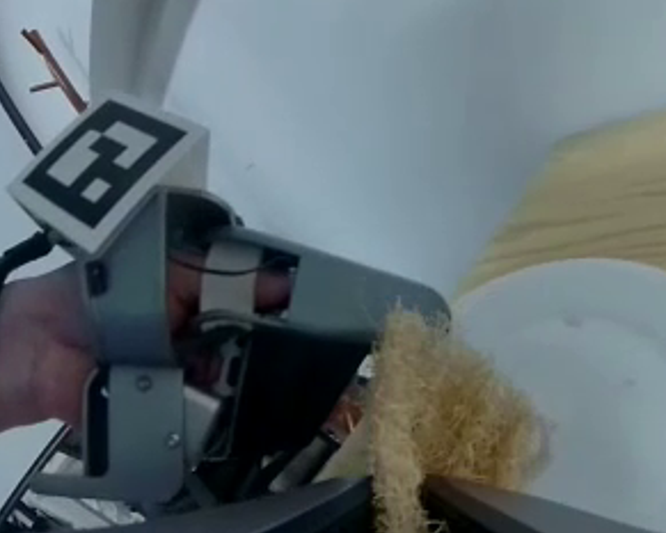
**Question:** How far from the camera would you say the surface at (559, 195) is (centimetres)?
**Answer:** 25.7 cm from the camera.

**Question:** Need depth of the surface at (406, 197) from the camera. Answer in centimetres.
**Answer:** Somewhere near 62.4 cm.

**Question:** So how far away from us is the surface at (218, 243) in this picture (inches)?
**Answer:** About 5.1 in.

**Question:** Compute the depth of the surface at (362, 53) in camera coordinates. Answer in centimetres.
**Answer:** Around 49.8 cm.

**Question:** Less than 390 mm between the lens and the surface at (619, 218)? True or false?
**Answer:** true

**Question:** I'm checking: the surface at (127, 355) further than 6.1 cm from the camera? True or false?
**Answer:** true

